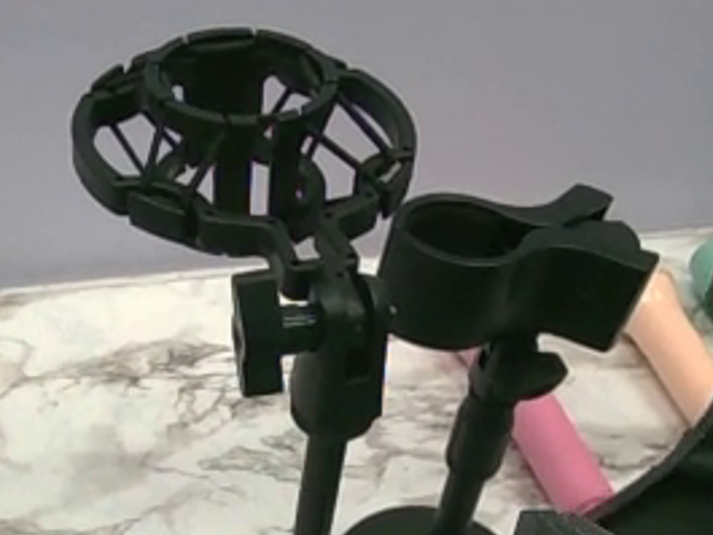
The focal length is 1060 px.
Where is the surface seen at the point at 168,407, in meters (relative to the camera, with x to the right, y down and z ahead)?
(-0.112, 0.083, 0.617)

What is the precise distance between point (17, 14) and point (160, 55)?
12.44 inches

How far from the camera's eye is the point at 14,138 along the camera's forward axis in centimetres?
62.8

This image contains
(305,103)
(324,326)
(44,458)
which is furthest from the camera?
(44,458)

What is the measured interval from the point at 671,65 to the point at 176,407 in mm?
406

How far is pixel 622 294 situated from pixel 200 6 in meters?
0.334

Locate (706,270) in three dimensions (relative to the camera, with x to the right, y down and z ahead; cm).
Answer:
(24.0, 0.4, 75.8)

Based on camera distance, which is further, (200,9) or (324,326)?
(200,9)

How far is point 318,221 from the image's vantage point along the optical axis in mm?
270

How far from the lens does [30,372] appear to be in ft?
2.044

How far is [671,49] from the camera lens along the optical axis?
743 millimetres

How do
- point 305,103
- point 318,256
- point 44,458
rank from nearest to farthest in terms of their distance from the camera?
point 318,256 → point 305,103 → point 44,458

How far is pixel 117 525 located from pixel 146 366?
12.6 centimetres

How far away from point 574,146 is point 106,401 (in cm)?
37.4

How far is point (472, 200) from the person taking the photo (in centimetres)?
39.3

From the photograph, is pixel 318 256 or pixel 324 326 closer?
pixel 324 326

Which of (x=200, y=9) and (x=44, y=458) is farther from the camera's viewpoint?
(x=200, y=9)

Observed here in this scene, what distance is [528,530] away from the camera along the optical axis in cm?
14.4

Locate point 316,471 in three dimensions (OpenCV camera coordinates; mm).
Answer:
(-11, 53, 268)

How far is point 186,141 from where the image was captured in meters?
0.282

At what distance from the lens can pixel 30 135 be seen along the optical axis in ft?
2.067

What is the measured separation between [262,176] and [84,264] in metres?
0.440

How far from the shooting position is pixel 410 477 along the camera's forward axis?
23.65 inches
